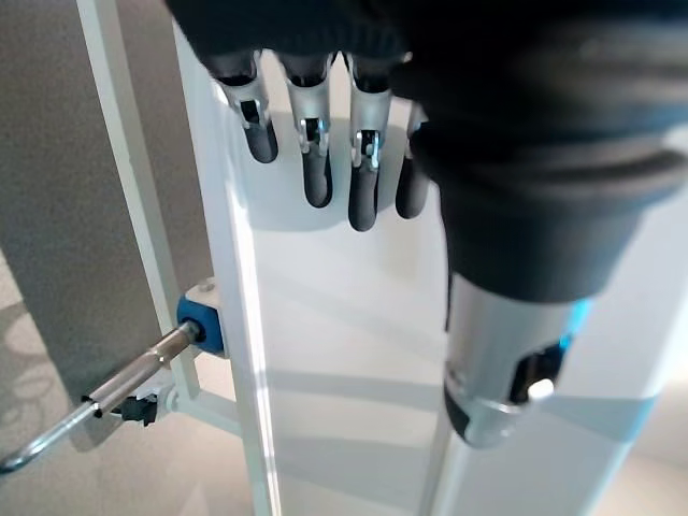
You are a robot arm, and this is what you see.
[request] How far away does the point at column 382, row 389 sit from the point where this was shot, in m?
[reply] 0.200
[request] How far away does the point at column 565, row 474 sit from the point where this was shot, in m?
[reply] 0.163
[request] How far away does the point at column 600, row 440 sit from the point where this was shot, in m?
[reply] 0.150
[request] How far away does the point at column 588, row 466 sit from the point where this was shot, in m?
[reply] 0.156
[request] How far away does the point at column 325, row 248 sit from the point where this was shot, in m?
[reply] 0.180
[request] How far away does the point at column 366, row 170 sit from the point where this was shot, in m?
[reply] 0.146
